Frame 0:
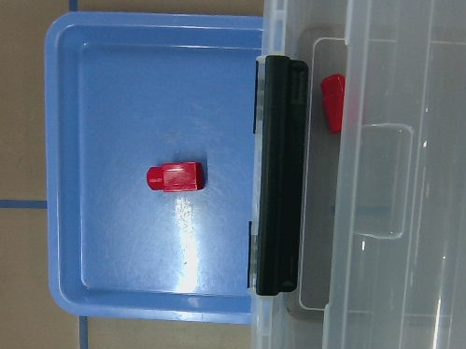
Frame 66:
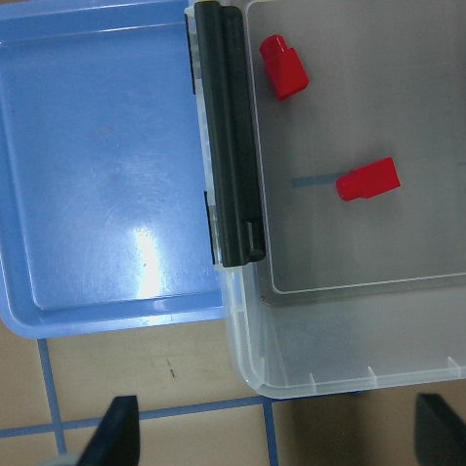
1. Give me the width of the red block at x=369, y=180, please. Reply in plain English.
To fit around the red block at x=369, y=180, the fingers should spread 31mm.
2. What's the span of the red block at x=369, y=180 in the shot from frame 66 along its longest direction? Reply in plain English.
The actual length of the red block at x=369, y=180 in the shot from frame 66 is close to 59mm.
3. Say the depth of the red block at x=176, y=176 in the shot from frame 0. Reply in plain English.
Looking through the camera, the red block at x=176, y=176 in the shot from frame 0 is about 470mm away.
